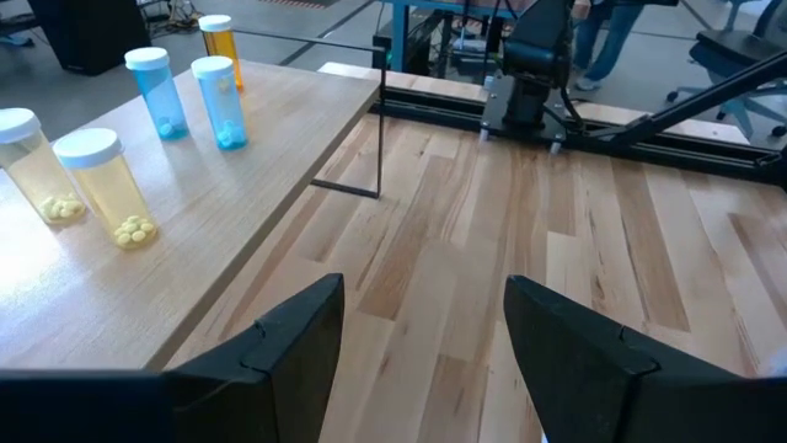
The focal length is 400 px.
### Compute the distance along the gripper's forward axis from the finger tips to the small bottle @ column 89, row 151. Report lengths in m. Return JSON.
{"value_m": 0.087}

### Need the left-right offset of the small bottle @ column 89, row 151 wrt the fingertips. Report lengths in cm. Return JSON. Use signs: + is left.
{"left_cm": 15.4}

